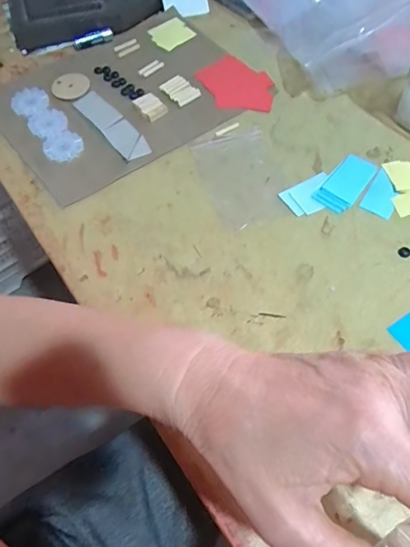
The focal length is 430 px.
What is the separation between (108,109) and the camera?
480 millimetres

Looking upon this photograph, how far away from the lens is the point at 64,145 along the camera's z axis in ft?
1.465

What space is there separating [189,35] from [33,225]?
33.3 centimetres

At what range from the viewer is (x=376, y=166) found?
1.453 ft

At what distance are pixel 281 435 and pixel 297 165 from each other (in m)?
0.331

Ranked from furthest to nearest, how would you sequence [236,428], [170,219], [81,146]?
[81,146] > [170,219] > [236,428]

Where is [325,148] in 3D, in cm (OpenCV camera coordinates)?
(12.7, -13.1, 45.9)

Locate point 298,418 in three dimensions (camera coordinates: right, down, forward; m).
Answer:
(0.037, 0.058, 0.174)

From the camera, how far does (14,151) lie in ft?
1.469

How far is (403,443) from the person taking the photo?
0.537 ft

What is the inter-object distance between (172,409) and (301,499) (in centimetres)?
6.6

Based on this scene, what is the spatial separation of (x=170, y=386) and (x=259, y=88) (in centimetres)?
40.3

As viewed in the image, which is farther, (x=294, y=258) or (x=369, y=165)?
(x=369, y=165)

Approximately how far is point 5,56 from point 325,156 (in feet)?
1.345

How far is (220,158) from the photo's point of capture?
0.446 metres

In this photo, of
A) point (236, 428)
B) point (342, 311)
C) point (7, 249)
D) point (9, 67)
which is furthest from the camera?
point (7, 249)

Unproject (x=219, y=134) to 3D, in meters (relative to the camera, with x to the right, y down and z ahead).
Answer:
(0.015, -0.148, 0.463)

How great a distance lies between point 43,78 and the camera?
517mm

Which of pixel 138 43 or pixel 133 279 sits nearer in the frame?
pixel 133 279

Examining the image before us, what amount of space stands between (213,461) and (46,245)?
0.888ft

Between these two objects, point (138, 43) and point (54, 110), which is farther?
point (138, 43)

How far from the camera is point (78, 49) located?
1.789ft

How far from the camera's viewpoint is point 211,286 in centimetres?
36.8
